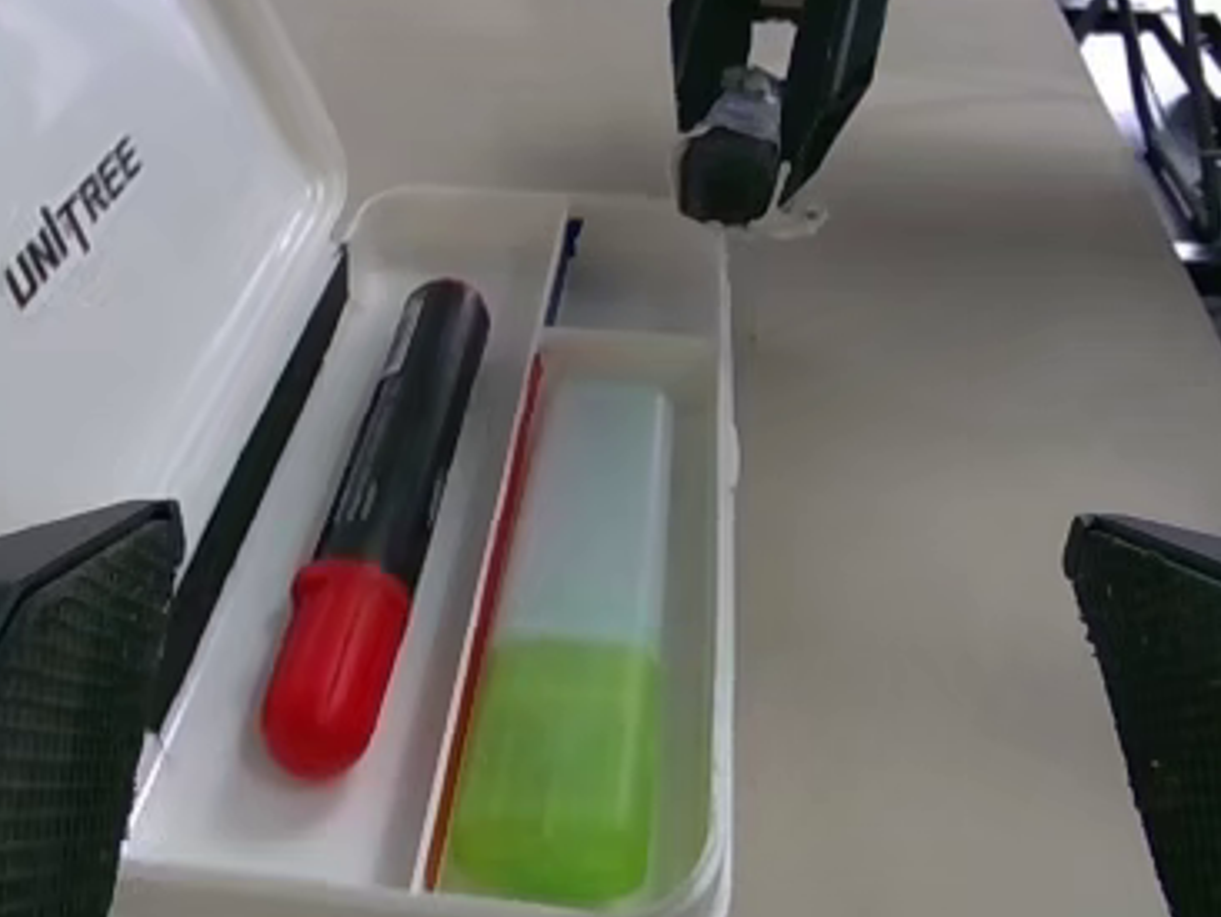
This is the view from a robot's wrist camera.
In the real world, how wide is the red marker located at column 351, row 598? Tell me briefly. -> About 17mm across.
I want to know how far the black strip located at column 225, row 531 is from the red marker located at column 351, row 598. Tell me briefly. -> Roughly 30mm in a straight line.
